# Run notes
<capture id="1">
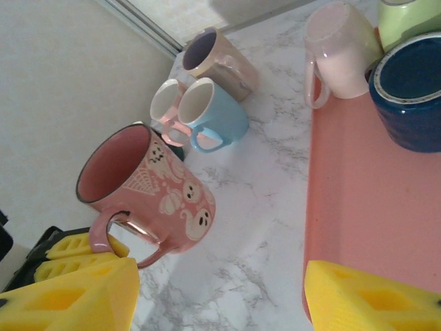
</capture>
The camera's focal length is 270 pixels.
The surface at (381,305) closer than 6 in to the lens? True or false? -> true
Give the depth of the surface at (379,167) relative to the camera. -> 12.1 in
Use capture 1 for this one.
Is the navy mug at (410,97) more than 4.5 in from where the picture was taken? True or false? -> true
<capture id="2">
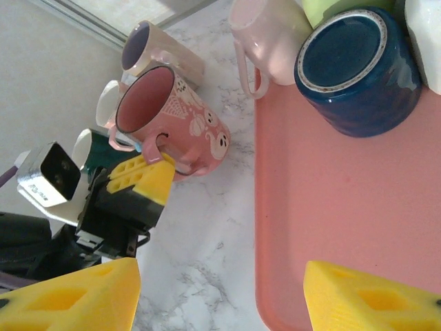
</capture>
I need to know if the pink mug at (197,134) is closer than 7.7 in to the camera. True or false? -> false
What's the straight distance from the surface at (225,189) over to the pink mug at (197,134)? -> 4.6 in
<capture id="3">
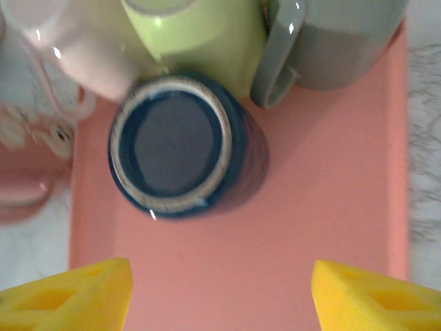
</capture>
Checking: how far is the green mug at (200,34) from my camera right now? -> 5.5 in
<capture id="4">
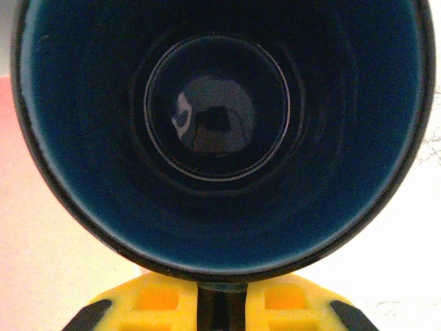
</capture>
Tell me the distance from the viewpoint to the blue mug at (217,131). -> 5.1 in
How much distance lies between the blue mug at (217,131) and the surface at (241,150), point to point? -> 0.6 in
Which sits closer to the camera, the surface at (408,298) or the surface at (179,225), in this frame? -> the surface at (179,225)
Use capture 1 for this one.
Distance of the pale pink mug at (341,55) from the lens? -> 12.0 in
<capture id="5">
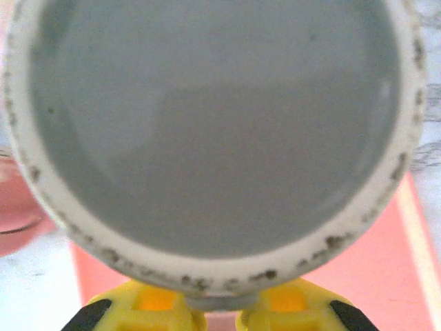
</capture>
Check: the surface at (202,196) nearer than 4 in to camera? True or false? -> true
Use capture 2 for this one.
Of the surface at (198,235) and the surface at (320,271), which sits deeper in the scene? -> the surface at (198,235)
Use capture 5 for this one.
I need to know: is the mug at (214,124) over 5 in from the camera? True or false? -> false
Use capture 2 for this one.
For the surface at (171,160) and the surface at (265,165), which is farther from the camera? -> the surface at (265,165)
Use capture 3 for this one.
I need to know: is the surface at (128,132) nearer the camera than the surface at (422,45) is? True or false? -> true
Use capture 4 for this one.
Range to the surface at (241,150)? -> 5.0 in
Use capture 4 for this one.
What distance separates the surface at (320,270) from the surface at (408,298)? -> 2.8 in
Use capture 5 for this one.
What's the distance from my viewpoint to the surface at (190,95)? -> 2.4 in
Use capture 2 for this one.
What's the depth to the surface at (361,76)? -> 7.8 in
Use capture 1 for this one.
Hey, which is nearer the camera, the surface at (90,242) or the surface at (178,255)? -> the surface at (90,242)
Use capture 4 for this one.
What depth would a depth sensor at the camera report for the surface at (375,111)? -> 2.9 in
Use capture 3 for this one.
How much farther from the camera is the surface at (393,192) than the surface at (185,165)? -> 1.8 in
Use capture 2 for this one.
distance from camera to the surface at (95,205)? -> 9.8 in
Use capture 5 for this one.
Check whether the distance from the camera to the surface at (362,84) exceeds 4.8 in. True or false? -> false
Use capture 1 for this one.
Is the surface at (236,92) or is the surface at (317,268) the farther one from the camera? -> the surface at (236,92)
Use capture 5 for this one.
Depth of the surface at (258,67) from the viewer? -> 2.4 in
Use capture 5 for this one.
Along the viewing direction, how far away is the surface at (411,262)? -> 6.5 in
